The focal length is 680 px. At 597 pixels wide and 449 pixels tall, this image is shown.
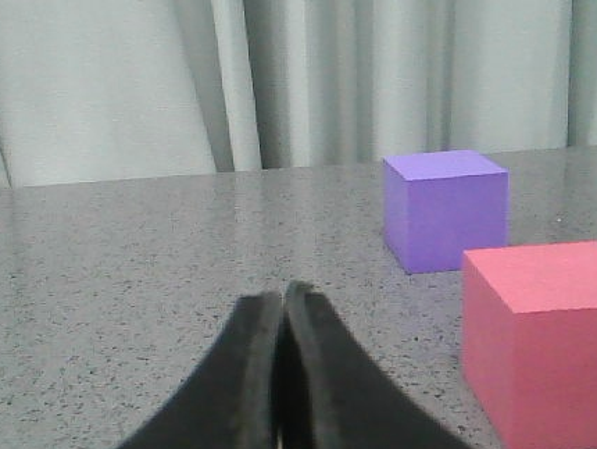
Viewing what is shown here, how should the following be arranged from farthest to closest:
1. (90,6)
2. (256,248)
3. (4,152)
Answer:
(4,152) > (90,6) > (256,248)

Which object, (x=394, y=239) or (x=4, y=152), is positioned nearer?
(x=394, y=239)

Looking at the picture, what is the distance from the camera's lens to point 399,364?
0.326 metres

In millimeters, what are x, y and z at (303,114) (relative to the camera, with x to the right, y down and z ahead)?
(5, -108, 664)

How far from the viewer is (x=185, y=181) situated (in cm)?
64.8

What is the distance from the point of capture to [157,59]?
63.2cm

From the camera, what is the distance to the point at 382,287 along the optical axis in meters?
0.405

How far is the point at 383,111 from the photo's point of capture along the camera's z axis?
26.52 inches

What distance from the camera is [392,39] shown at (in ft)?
2.114

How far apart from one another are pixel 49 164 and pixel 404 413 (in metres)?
0.642

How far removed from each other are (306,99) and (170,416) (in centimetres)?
59.6

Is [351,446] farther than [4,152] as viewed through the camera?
No

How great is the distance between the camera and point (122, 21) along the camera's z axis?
618 millimetres

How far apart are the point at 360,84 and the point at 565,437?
473 mm

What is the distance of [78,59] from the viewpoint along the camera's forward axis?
629mm

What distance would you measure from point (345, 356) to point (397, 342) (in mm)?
259

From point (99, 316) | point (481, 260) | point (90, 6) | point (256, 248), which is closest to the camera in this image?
point (481, 260)

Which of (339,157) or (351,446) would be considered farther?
(339,157)

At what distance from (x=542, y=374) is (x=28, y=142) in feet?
1.799

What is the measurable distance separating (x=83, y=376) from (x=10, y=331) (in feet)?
0.242

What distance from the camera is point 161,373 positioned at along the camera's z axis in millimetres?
329

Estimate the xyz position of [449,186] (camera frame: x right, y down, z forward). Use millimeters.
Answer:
(89, -22, 404)

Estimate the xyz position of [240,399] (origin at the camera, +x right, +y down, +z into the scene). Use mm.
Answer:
(-7, 20, 80)
